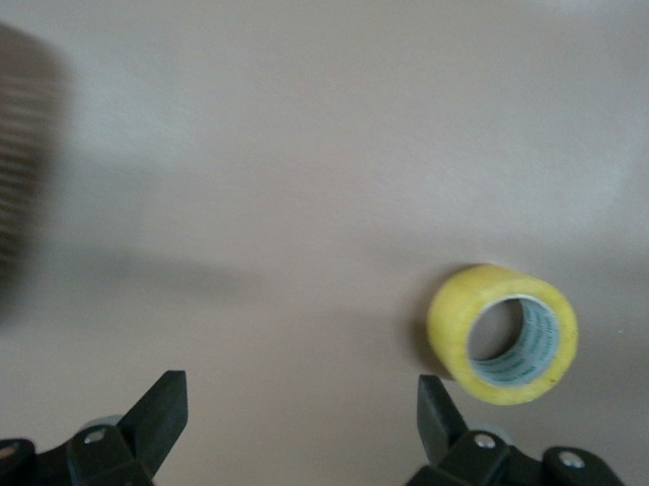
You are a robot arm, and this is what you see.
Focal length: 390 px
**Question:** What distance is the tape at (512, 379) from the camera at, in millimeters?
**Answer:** It's about 337 millimeters away.

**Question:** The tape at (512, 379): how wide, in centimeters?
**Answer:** roughly 12.4 centimeters

